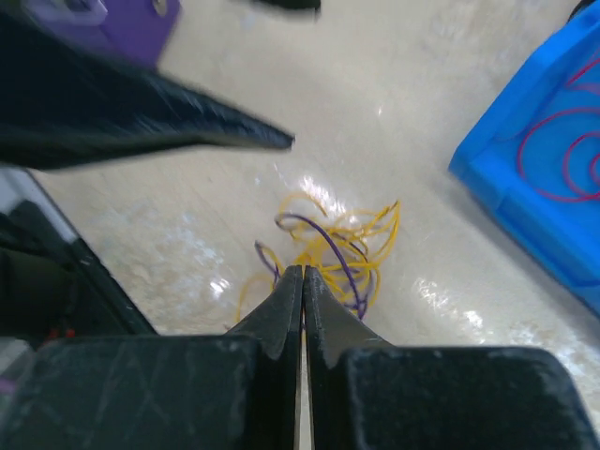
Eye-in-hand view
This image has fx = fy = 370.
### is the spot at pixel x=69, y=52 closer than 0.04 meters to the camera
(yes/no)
no

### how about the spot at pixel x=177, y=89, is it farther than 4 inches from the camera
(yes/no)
no

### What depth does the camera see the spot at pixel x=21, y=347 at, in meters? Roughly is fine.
0.31 meters

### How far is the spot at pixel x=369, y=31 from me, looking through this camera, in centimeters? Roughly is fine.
33 centimeters

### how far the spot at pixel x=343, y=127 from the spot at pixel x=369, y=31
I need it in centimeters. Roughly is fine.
10 centimeters

